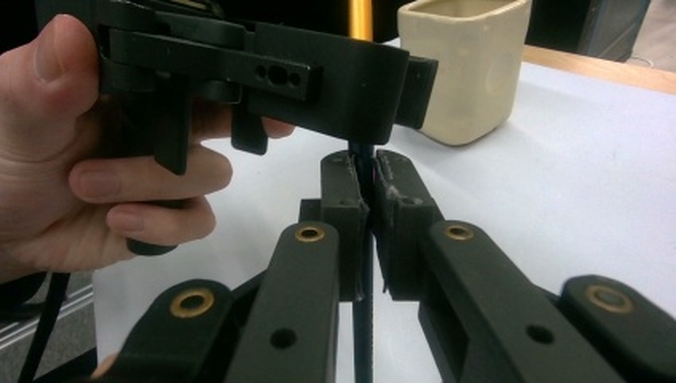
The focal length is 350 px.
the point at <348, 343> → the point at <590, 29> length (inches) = 63.2
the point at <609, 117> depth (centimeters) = 30.9
